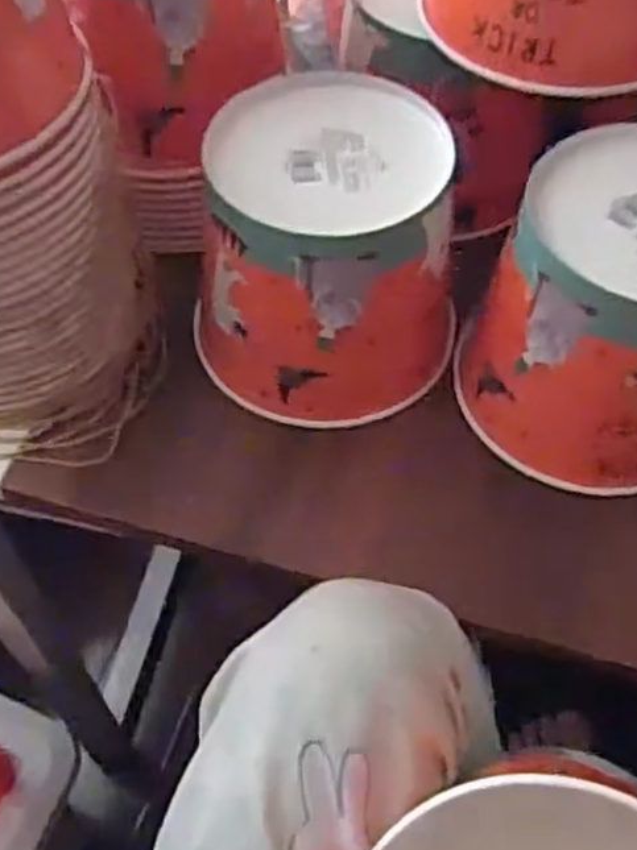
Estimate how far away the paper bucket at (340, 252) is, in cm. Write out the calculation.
Endpoints: (324, 71), (324, 431)
True size ≈ 20.5 cm
Size in the image = 431 - 71 = 360 px
Focal length ≈ 900 px
Distance = focal length × true size / size in the image = 900 × 20.5 / 360 = 51.2 cm
